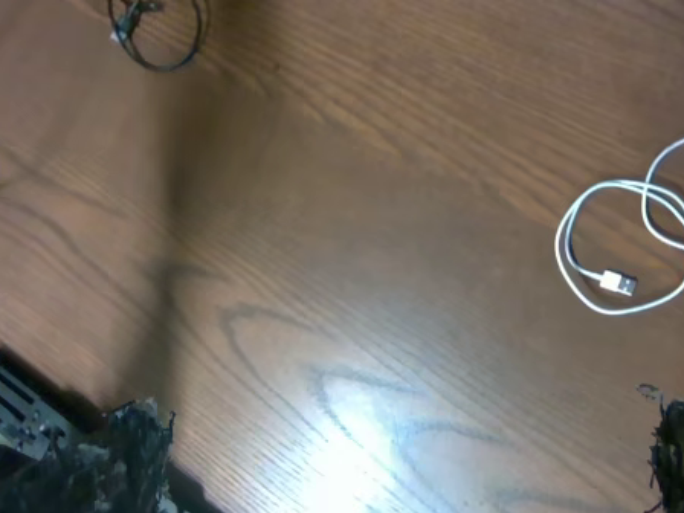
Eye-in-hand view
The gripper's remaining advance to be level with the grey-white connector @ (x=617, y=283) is 29.4 cm.
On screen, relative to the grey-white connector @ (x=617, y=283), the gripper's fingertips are lower.
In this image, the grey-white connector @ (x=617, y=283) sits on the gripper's right.
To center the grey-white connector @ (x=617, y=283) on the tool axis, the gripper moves 17.9 cm right and 10.5 cm down.
